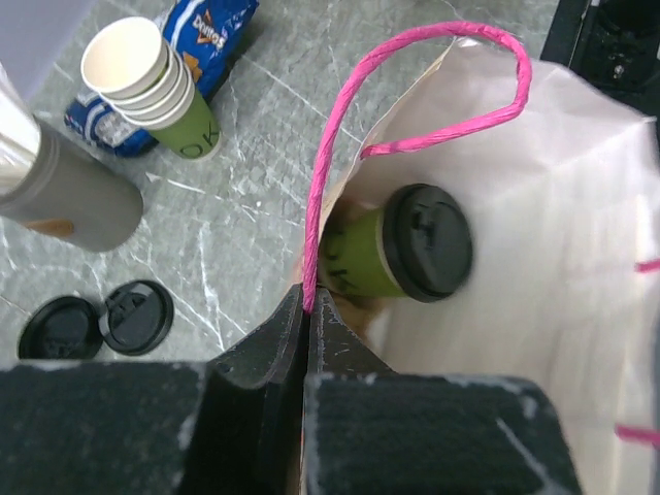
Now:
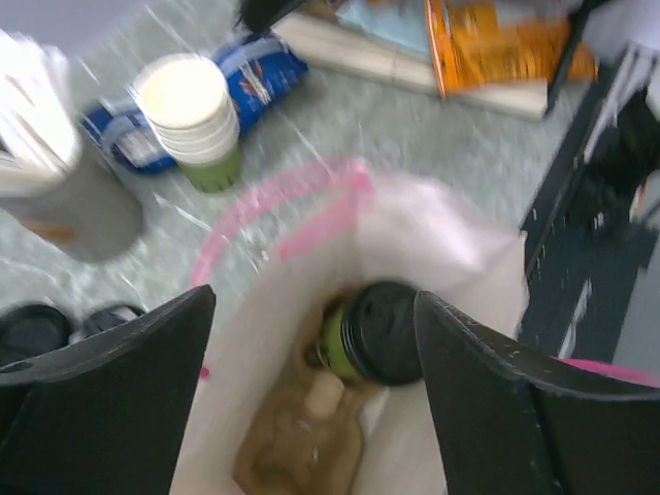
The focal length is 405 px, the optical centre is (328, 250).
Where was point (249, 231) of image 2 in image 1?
[240, 185]
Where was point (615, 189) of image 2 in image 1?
[633, 33]
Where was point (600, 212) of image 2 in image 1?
[619, 65]
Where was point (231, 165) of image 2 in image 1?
[202, 122]
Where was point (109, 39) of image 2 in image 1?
[76, 37]
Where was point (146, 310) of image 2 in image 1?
[160, 282]
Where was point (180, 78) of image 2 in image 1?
[120, 44]
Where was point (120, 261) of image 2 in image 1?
[128, 243]
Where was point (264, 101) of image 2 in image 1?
[223, 50]
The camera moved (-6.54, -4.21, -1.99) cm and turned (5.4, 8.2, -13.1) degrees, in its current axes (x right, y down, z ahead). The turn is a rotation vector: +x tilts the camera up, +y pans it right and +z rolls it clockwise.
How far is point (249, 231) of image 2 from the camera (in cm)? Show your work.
In image 1: (240, 185)
Lens distortion: small
With the camera's turn undone = (240, 185) rotated by (-5.4, -8.2, 13.1) degrees = (192, 196)
Disparity in x = 192 - 249 = -57 px
Pixels from centre = 192 - 328 = -136 px
Depth = (focal length × move right - pixels from centre × move ahead) / disparity = (405 × (-6.54) - (-136) × (-1.99)) / (-57) = (-2648.7 - 270.64) / (-57) = -2919.34 / (-57) = 51.2 cm
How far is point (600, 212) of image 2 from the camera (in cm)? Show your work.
In image 1: (619, 65)
Lens distortion: small
With the camera's turn undone = (619, 65) rotated by (-5.4, -8.2, 13.1) degrees = (558, 178)
Disparity in x = 558 - 600 = -42 px
Pixels from centre = 558 - 328 = 230 px
Depth = (focal length × move right - pixels from centre × move ahead) / disparity = (405 × (-6.54) - 230 × (-1.99)) / (-42) = (-2648.7 - (-457.7)) / (-42) = -2191 / (-42) = 52.2 cm
